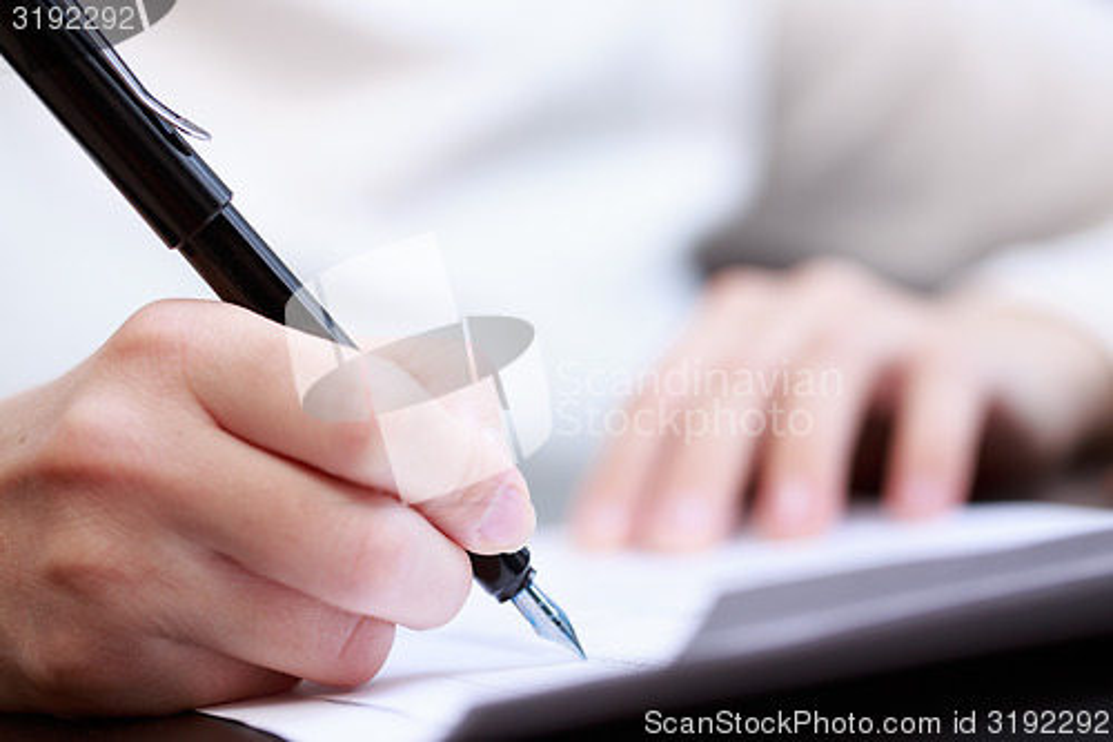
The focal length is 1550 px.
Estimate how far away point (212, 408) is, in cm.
25.0
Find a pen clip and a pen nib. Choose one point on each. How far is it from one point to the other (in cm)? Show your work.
Pen clip: pixel (150, 99), depth ≈ 25.4 cm
Pen nib: pixel (548, 618), depth ≈ 27.3 cm
Gap in the image plane ≈ 10.9 cm
Depth gap = 27.3 − 25.4 = 1.9 cm
Straight-line distance = √(gap in the image plane² + depth gap²) = √(10.9² + 1.9²) = 11.1 cm
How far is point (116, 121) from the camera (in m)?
0.251
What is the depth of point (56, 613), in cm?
25.8
